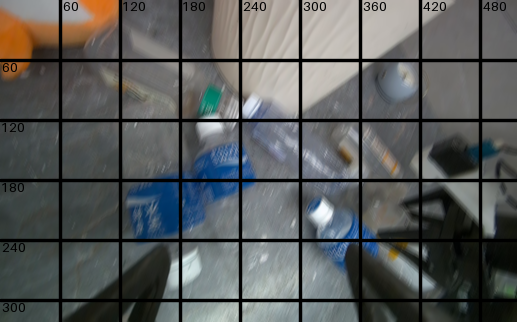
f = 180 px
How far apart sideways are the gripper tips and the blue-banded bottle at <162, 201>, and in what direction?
81 millimetres to the left, roughly.

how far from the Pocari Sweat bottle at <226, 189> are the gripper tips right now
I'd put it at 91 millimetres.

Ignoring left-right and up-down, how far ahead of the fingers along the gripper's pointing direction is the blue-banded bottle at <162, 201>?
Close to 60 millimetres.

